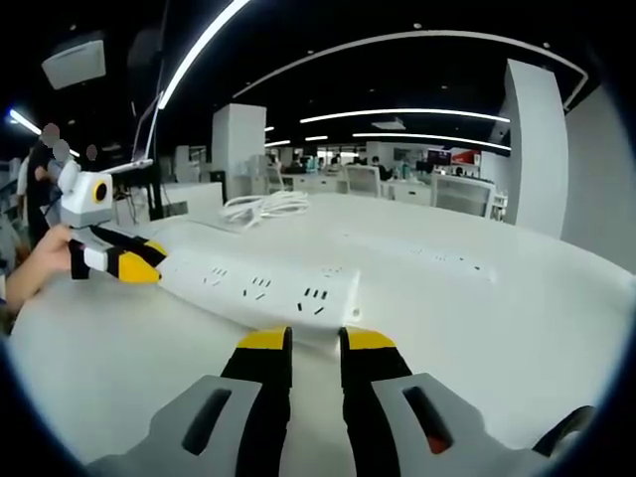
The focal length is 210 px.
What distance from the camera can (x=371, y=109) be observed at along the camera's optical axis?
413.9 centimetres

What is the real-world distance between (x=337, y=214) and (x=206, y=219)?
0.352 m

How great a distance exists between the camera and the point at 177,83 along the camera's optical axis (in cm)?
238.6

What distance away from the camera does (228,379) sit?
0.061m

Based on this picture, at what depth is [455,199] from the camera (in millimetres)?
1124

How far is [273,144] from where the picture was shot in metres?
5.284

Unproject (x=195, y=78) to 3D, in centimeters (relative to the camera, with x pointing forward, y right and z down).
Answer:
(270.5, -236.9, -314.7)

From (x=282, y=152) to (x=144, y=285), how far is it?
569.1 centimetres

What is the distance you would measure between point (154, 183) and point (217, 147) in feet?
14.954

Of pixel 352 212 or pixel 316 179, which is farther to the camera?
pixel 316 179

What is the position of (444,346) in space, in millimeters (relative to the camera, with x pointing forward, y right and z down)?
(129, 103, 86)

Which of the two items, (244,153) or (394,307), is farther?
(244,153)

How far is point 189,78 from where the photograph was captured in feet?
8.672

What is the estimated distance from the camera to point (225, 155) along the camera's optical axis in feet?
13.853

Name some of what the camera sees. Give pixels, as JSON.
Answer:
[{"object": "power strip", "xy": [258, 288]}]

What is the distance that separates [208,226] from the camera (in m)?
0.448

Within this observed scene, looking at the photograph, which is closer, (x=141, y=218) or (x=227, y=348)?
(x=227, y=348)

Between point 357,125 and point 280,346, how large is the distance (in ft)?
18.400
